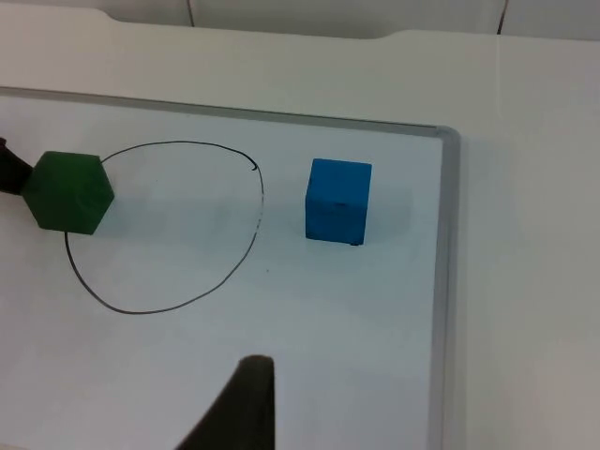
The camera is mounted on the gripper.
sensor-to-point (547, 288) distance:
44 cm
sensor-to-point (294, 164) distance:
54 cm
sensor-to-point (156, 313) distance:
44 cm
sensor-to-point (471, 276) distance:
45 cm
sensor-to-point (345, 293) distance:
44 cm
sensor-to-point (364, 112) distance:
60 cm
